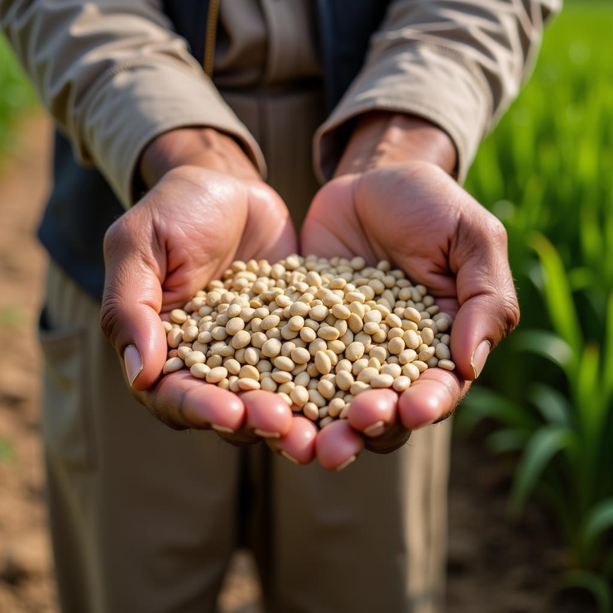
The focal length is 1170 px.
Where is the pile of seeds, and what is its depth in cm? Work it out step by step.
Pixel: (310, 333)
Edge pixels: (166, 330), (448, 330)
Span in pixels = 448 − 166 = 282 px
Physical span ≈ 12.5 cm
Depth = focal length × physical span ÷ span in pixels = 1170 × 12.5 ÷ 282 = 51.9 cm
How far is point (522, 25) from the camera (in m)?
0.582
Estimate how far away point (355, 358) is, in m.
0.514
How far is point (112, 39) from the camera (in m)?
0.551
